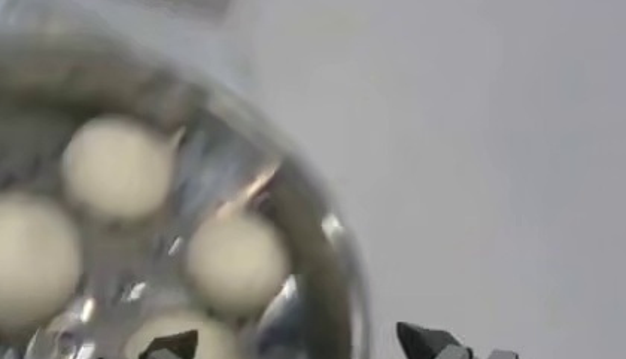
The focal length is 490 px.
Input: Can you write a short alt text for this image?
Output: Blurry wrist-camera view of pale round items in a shiny metal container on a light grey surface.
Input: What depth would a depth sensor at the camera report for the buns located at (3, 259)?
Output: 0.239 m
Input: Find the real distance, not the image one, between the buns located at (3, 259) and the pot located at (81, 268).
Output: 0.052 m
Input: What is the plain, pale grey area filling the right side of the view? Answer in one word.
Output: Surface
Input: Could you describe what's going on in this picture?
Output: A shiny round metal container holding several pale, round, bun-like items sits on a light grey surface. The image is blurry, and dark gripper tips show along the bottom edge. The right side of the view is mostly empty.
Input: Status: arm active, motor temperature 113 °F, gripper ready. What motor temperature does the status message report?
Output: The status message reports a motor temperature of 113 °F.
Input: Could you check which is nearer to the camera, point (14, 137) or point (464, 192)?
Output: point (14, 137)
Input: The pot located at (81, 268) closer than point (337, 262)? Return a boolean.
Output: true
